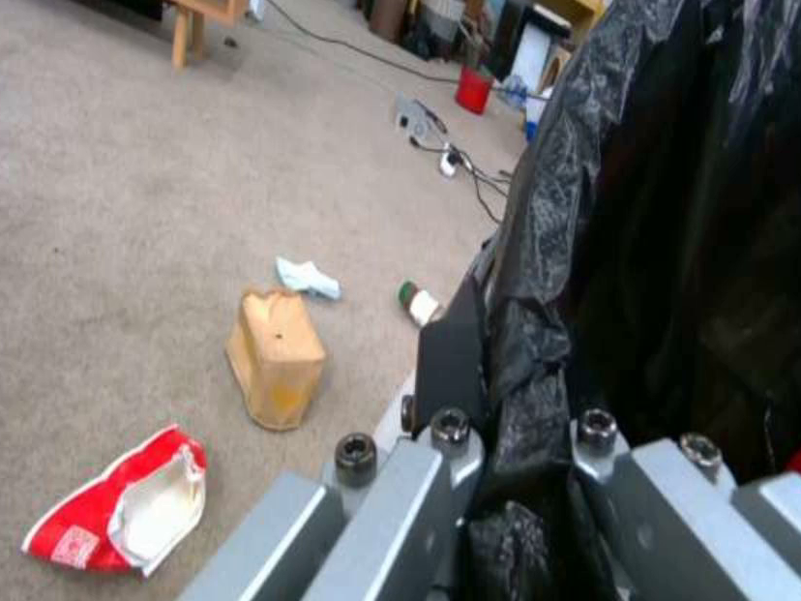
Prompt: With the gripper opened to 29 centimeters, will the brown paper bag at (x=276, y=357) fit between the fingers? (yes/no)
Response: yes

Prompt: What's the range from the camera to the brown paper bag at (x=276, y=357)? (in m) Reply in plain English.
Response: The brown paper bag at (x=276, y=357) lies at roughly 0.640 meters from the camera.

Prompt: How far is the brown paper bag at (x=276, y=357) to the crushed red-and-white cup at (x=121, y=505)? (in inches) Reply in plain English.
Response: As the crow flies, the brown paper bag at (x=276, y=357) to the crushed red-and-white cup at (x=121, y=505) is 9.0 inches.

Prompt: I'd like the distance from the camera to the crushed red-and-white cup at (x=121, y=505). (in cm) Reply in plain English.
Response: Relative to the camera, the crushed red-and-white cup at (x=121, y=505) sits at a depth of 44.6 centimeters.

